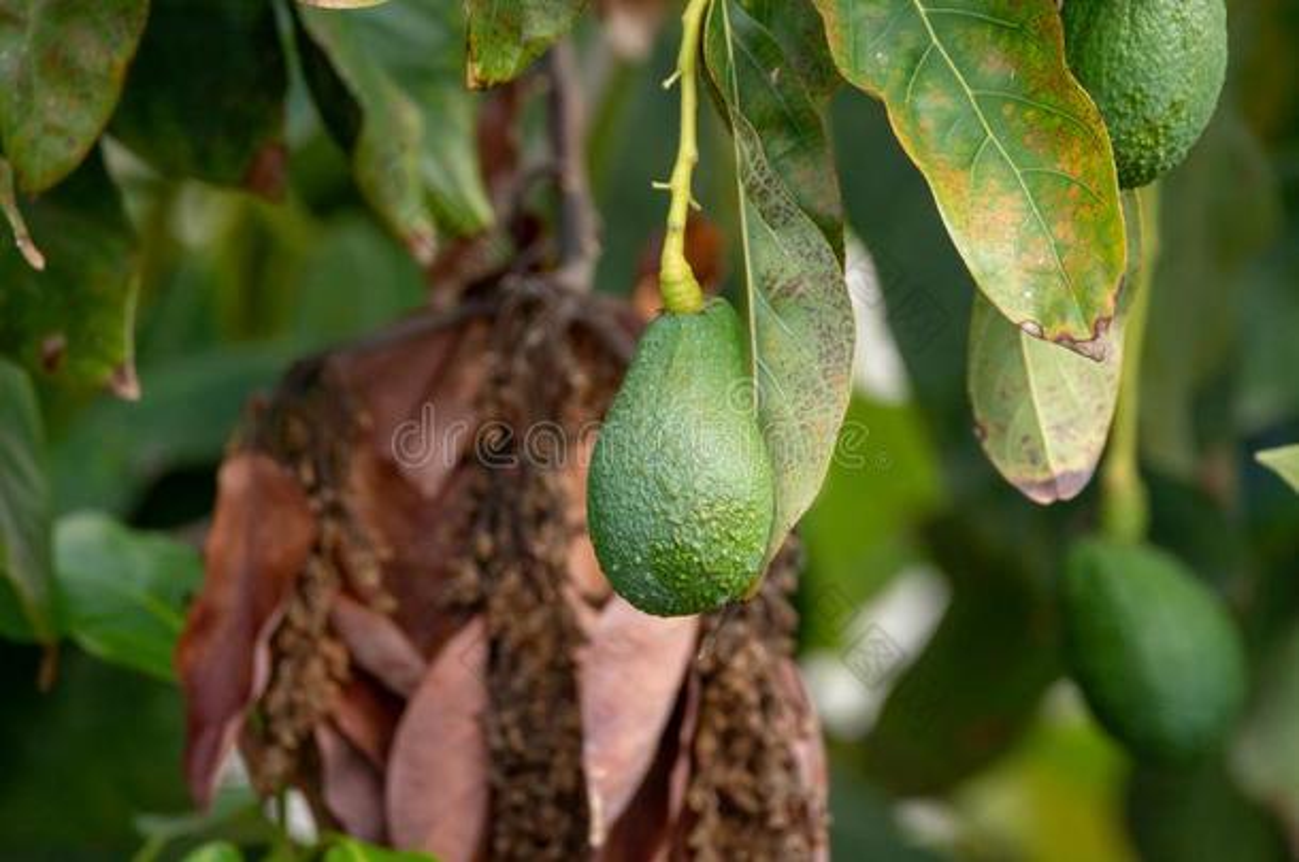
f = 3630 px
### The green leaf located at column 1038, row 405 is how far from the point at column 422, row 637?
0.8 ft

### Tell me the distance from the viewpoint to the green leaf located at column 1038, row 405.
3.8 ft

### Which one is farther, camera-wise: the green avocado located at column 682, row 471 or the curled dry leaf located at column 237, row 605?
the curled dry leaf

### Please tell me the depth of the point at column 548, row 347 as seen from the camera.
4.3 ft

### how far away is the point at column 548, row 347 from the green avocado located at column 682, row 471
0.8 ft

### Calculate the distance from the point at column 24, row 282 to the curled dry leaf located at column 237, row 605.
0.4 ft

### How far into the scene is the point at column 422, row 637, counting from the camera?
4.2 ft

